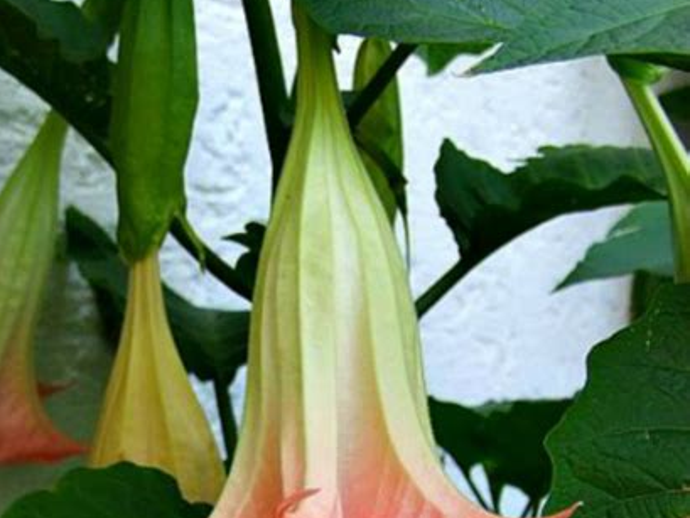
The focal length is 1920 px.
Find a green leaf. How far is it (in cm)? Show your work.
Location: (537, 191)
Opposite edges: (441, 208), (658, 169)
Span in pixels = √((658 − 441)² + (208 − 169)²) = 220 px
True span ≈ 10.6 cm
Distance = focal length × true span ÷ span in pixels = 1920 × 10.6 ÷ 220 = 92.5 cm
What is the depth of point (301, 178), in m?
0.694
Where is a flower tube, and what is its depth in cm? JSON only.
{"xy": [336, 461], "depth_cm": 64.0}
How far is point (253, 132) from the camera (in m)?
1.205
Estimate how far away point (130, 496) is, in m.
0.763
